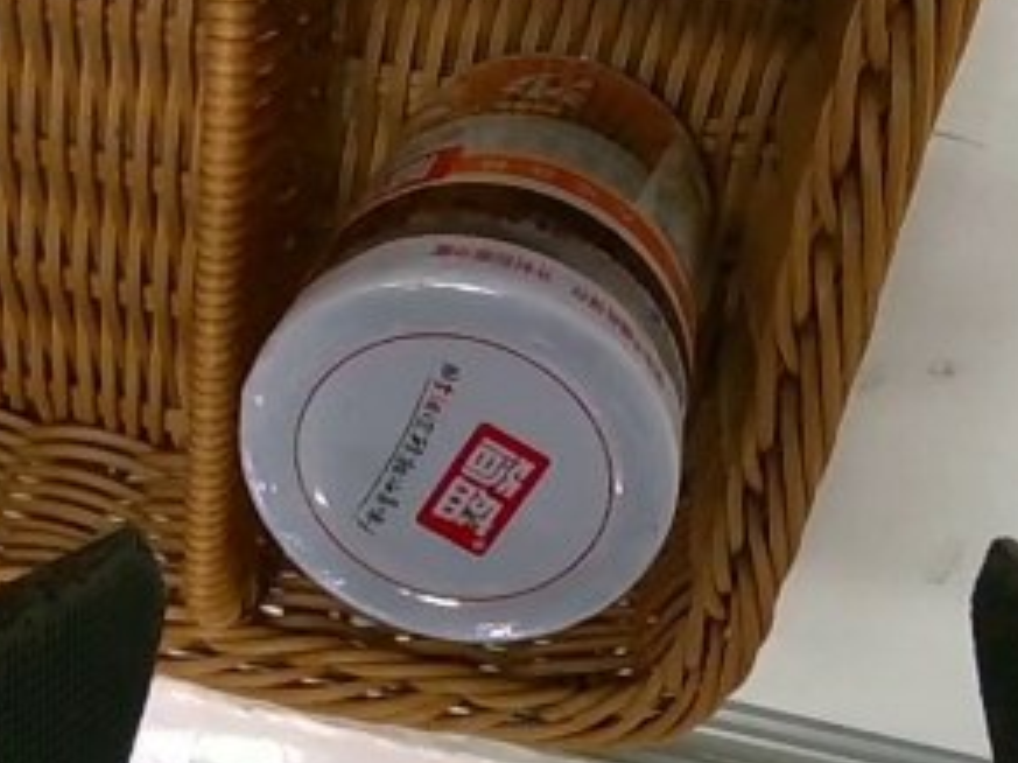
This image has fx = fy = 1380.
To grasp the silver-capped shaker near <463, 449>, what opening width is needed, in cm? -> 5.6
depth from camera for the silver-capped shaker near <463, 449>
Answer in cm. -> 18.6
